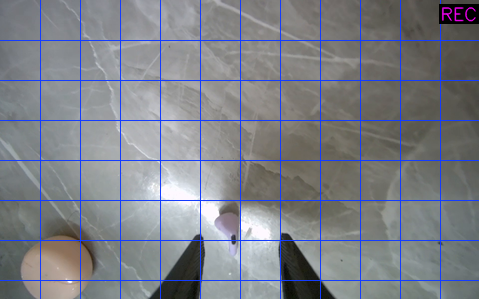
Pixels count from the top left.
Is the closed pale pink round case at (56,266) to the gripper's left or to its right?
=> left
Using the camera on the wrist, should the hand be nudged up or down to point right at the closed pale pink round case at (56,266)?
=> down
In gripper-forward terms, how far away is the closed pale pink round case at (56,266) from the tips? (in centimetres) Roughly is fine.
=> 1
